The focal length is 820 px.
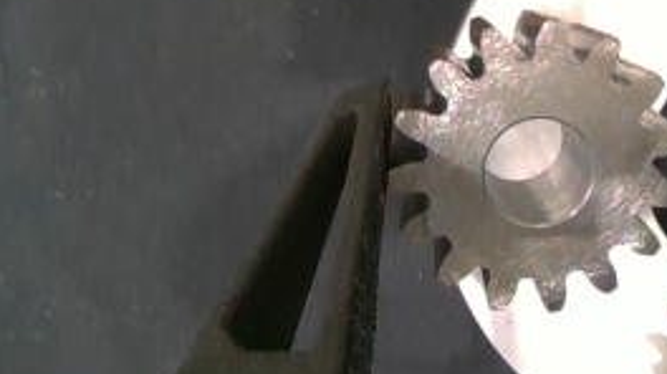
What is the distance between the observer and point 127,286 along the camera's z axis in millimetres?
186

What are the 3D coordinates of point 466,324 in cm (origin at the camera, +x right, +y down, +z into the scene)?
(3.0, 3.1, 18.3)

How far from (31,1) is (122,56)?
2.0 cm

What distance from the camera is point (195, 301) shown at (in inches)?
7.31

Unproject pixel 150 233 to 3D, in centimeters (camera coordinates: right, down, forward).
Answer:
(-3.8, 1.0, 18.3)

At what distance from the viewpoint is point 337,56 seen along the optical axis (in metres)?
0.171

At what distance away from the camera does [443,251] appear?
0.116 metres

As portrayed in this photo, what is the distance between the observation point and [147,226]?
18.2 centimetres

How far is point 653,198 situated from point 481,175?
0.96 inches

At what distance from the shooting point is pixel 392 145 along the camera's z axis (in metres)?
0.116

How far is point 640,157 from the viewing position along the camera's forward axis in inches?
4.23

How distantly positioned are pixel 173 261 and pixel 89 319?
0.88 inches

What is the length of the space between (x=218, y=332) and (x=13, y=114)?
114 millimetres

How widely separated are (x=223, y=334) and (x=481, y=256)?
1.79 inches

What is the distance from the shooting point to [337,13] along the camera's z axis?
0.553ft

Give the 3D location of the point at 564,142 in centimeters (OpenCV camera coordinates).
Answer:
(3.3, -0.6, 11.2)

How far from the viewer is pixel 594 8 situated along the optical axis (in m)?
0.158

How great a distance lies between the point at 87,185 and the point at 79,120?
0.014 metres
